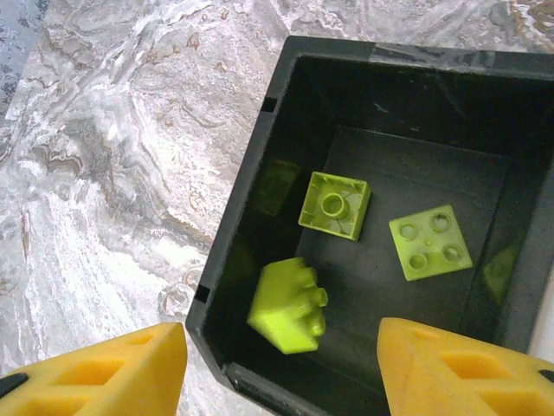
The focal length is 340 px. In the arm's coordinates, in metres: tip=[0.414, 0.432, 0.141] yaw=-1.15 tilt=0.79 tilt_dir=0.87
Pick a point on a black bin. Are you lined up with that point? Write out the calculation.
Black bin: pixel (250, 200)
Spot straight below the gripper: (360, 313)
Error right in the image: about -0.030 m
Error up in the image: about 0.052 m
Image right, in the arm's axes = (cos(yaw), sin(yaw)) = (cos(-1.15), sin(-1.15)) = (0.408, -0.913)
Image up, in the arm's axes = (-sin(yaw), cos(yaw)) = (0.913, 0.408)
Move = error right * image right + error up * image up = -0.030 * (0.408, -0.913) + 0.052 * (0.913, 0.408) = (0.035, 0.049) m
Goal = tip + move = (0.414, 0.432) + (0.035, 0.049) = (0.449, 0.481) m
Length of the move = sqrt(0.035^2 + 0.049^2) = 0.060 m
Lined up (within 0.02 m)? 0.060 >= 0.02, so no
